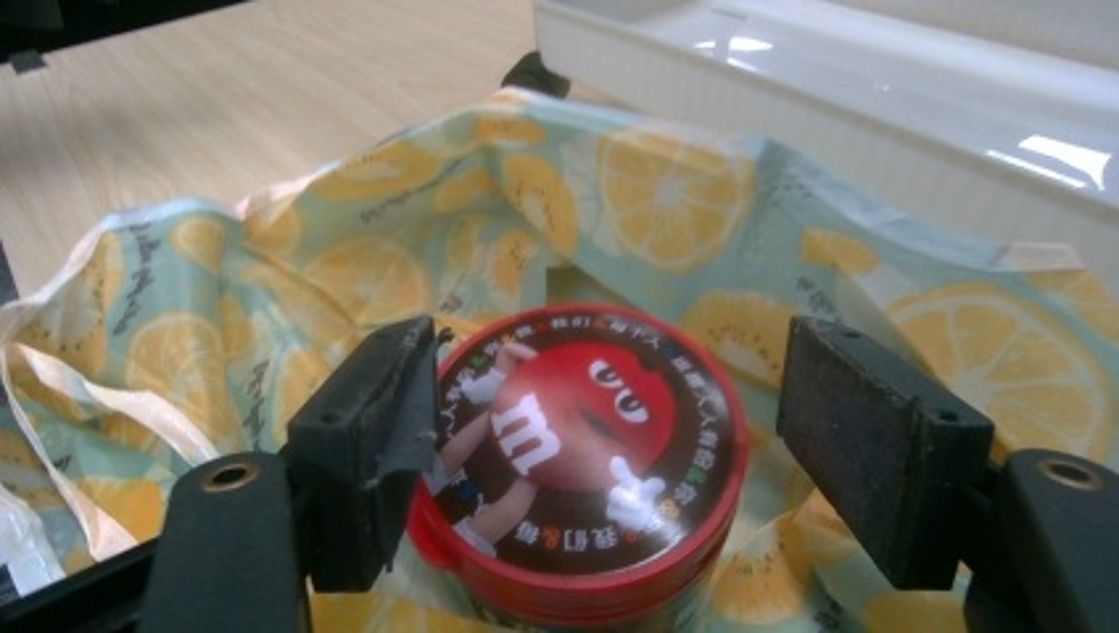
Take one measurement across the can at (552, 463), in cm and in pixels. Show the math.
Real size ≈ 5.0 cm
Edges: (438, 441), (736, 500)
Size in pixels = √((736 - 438)² + (500 - 441)²) = 304 px
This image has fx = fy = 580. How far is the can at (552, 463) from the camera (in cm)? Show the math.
Depth = focal length · real size / size in pixels = 580 · 5.0 / 304 = 9.5 cm
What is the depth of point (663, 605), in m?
0.09
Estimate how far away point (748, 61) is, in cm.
31.9
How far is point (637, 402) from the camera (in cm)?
11.1
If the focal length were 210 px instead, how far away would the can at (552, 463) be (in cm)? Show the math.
Depth = focal length · real size / size in pixels = 210 · 5.0 / 304 = 3.5 cm
